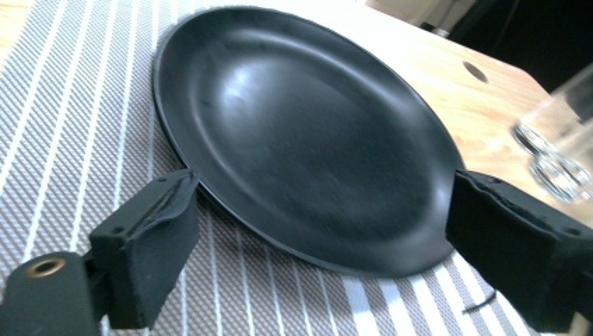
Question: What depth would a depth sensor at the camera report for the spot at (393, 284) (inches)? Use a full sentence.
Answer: The distance between the camera and the spot at (393, 284) comes out to 6.5 inches.

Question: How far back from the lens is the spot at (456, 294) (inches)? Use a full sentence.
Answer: From the look of it, the spot at (456, 294) is 7.1 inches from the camera.

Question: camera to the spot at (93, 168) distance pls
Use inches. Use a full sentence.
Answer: Looking through the camera, the spot at (93, 168) is about 5.3 inches away.

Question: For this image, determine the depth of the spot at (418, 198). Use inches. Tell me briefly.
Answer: The spot at (418, 198) is at a depth of 7.9 inches.

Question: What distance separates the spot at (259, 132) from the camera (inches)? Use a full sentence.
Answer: From the lens, the spot at (259, 132) is about 7.2 inches away.

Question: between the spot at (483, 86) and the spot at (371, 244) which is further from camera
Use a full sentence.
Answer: Looking at the spot at (483, 86) and the spot at (371, 244), the one further back is the spot at (483, 86).

